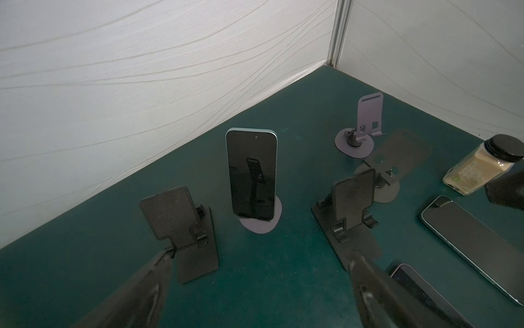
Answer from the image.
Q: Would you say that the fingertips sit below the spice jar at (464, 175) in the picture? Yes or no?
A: yes
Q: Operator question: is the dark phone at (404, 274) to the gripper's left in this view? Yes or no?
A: no
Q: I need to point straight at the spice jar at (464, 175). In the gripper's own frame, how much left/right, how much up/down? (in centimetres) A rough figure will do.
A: right: 36 cm and down: 8 cm
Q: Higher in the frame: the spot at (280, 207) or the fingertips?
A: the spot at (280, 207)
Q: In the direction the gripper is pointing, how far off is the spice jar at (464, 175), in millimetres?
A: 206 mm
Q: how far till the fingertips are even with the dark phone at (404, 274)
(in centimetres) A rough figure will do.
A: 11 cm
